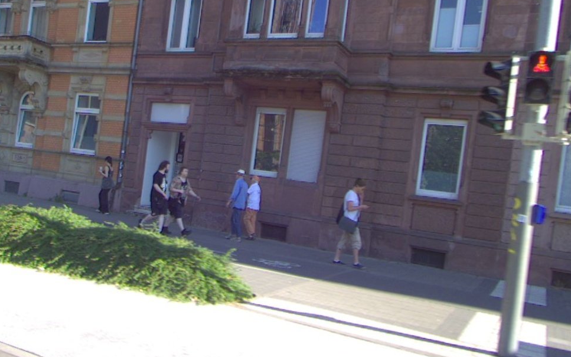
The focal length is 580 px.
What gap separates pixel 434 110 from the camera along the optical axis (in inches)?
593

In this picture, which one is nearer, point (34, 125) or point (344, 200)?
point (344, 200)

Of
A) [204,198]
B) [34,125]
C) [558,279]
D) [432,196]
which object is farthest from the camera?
[34,125]

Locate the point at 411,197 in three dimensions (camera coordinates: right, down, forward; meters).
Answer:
(3.05, 0.47, 15.04)

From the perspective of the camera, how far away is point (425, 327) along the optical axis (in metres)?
7.86

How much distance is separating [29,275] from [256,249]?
7.04 meters

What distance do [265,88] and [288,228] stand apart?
3788 mm

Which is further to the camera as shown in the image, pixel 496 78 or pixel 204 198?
pixel 204 198

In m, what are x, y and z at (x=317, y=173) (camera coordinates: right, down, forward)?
(0.81, -0.14, 16.03)

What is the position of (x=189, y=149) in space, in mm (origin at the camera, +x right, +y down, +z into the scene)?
(-2968, -859, 17581)

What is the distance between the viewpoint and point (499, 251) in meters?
14.3

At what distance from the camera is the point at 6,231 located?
26.9 ft

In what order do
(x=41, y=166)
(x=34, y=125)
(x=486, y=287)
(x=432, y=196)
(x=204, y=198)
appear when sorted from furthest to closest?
(x=34, y=125) → (x=41, y=166) → (x=204, y=198) → (x=432, y=196) → (x=486, y=287)

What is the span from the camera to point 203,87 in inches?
687

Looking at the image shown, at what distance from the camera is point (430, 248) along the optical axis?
1482 cm

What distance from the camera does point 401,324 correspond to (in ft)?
25.7

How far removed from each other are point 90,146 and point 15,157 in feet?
11.2

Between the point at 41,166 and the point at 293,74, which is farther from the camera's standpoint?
the point at 41,166

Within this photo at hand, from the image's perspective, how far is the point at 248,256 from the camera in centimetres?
1247

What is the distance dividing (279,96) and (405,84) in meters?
3.33

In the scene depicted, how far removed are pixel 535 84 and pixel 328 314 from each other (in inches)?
139

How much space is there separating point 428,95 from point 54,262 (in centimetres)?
1033

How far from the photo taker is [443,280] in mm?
12936
